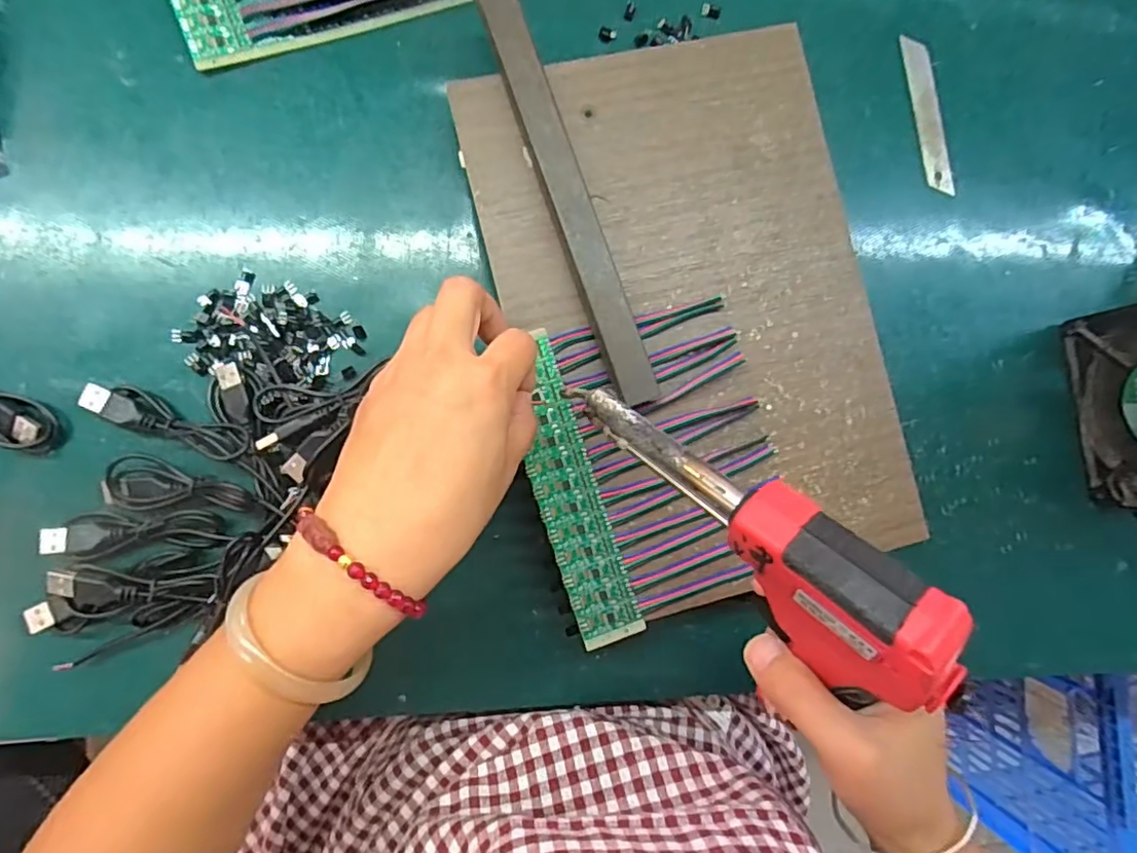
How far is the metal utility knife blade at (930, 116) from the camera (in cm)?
39.1
